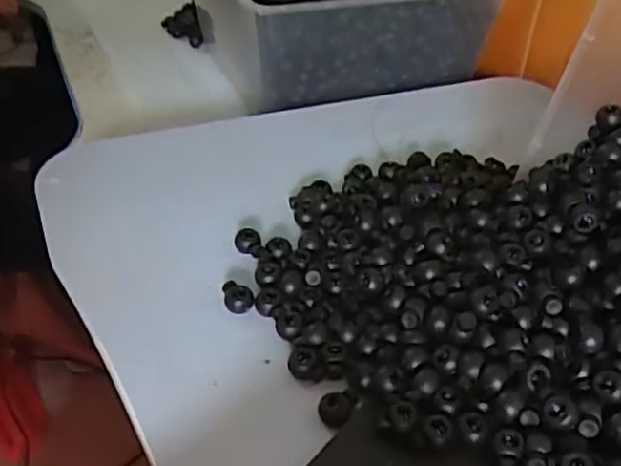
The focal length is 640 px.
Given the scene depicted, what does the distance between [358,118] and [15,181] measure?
1.549 ft

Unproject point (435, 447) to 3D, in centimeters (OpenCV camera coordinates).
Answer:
(6.3, 10.8, 31.9)

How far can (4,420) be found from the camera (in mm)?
992

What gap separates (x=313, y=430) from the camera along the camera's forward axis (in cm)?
34.6

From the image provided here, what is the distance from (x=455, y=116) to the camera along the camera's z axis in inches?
23.32

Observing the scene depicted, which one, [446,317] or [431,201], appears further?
[431,201]

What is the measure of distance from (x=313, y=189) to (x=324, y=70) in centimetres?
17.3

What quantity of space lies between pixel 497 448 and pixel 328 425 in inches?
3.44

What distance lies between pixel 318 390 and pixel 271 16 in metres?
0.327

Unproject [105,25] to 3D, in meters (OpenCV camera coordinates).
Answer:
(-0.267, -0.271, 0.857)

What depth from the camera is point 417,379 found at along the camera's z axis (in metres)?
0.341

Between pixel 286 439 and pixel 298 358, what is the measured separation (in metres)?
0.045

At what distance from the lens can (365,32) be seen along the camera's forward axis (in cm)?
60.1

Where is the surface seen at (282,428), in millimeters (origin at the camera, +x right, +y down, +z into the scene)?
(-15, 106, 347)

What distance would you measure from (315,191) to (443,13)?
26.2 cm

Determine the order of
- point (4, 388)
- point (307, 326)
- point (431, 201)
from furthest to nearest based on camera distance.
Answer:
point (4, 388), point (431, 201), point (307, 326)

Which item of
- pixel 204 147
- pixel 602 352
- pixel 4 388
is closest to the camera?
pixel 602 352

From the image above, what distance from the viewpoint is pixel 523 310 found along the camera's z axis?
14.08 inches

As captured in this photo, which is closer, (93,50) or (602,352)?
(602,352)

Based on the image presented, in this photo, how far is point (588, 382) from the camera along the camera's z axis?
12.95 inches

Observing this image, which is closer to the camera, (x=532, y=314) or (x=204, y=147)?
(x=532, y=314)

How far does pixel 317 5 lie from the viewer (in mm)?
560

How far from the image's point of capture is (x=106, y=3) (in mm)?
853
